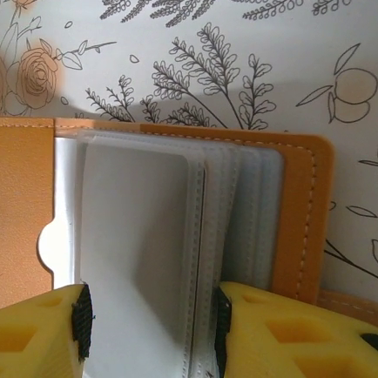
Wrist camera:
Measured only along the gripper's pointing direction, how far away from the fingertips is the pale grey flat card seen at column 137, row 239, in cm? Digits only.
0.9
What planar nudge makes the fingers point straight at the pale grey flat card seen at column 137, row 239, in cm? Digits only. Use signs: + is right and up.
[-0.4, +1.3]
